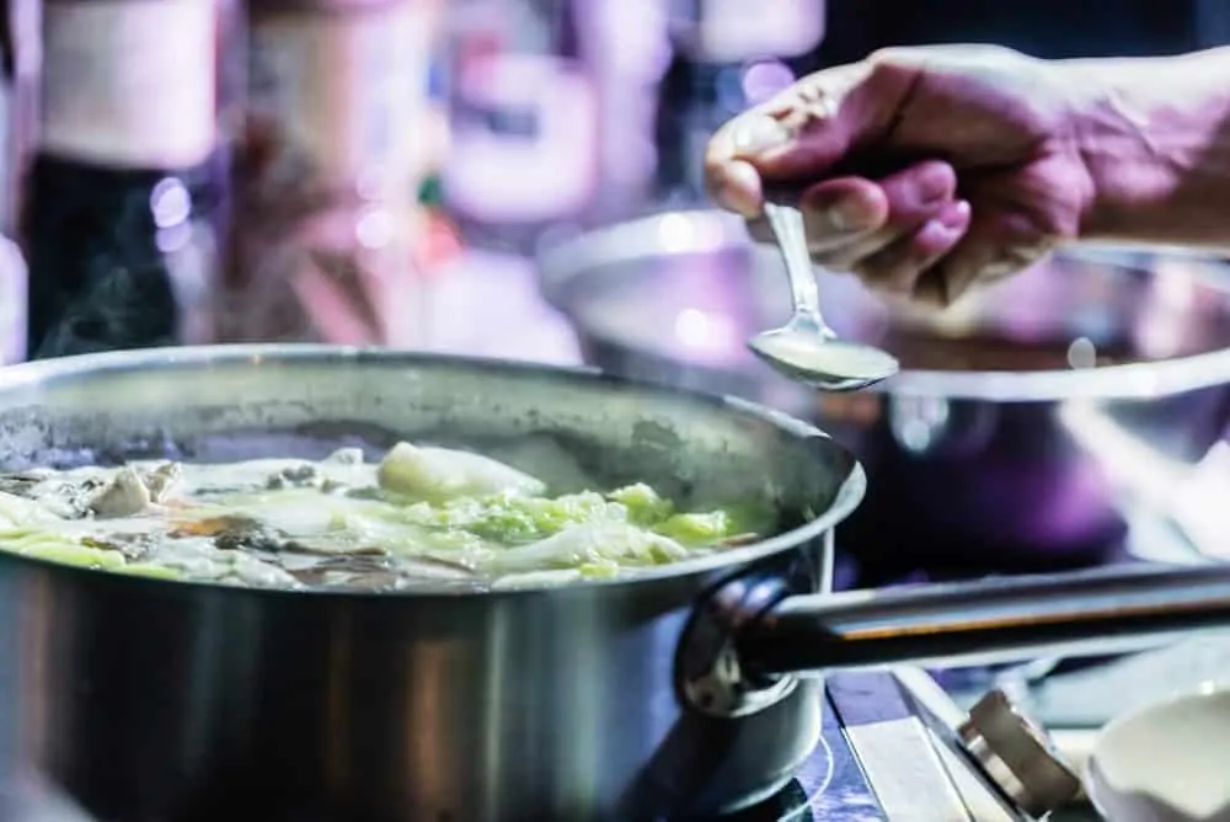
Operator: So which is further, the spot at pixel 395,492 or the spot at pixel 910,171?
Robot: The spot at pixel 910,171
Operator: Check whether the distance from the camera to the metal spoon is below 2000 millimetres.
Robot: Yes
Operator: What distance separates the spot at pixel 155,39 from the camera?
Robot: Around 1051 millimetres
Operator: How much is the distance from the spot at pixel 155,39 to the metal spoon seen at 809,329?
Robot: Around 294 millimetres
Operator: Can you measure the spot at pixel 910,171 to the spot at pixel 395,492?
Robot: Around 264 millimetres
